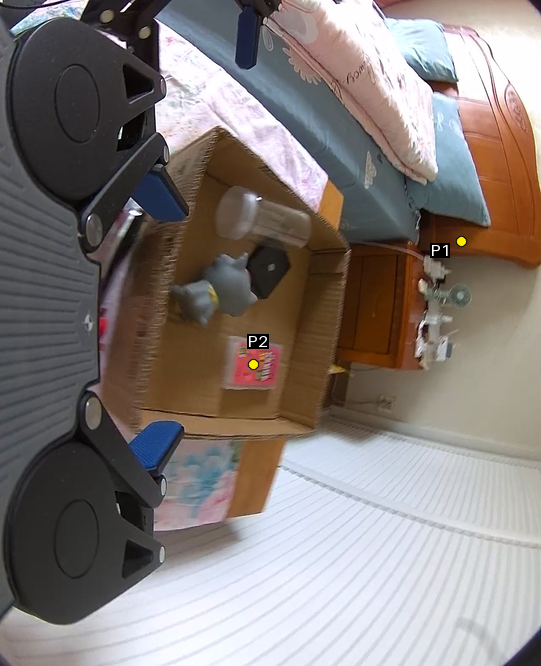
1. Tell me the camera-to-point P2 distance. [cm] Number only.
34.0
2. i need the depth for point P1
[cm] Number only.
104.2
